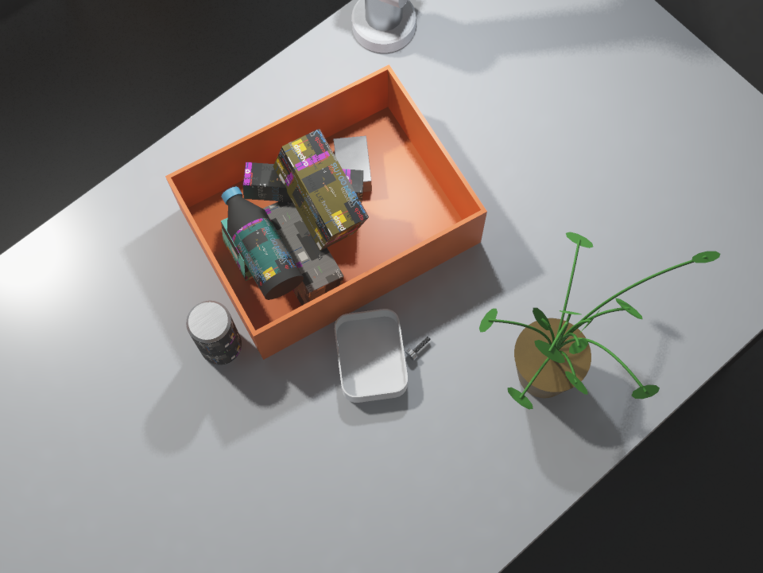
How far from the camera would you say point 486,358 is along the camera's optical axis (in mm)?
1604

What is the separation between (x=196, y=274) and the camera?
5.444 ft

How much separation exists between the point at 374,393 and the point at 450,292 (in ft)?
0.70

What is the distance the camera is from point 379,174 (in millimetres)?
1715

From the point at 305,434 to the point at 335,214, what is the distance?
0.34 m

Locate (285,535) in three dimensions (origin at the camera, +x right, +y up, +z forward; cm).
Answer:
(-14.1, -36.6, 151.3)

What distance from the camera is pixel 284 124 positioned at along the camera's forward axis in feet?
5.35

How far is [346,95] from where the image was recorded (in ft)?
5.42

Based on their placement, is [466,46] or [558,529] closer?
[466,46]

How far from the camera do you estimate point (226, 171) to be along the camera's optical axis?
166.2 cm

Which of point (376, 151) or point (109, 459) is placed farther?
point (376, 151)

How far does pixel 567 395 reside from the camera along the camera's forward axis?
5.192ft

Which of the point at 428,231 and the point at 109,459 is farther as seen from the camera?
the point at 428,231

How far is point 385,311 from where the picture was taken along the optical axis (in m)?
1.60

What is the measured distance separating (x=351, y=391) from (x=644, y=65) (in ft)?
2.52

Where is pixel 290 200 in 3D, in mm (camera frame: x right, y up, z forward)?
(-142, 133, 1597)

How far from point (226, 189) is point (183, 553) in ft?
1.94
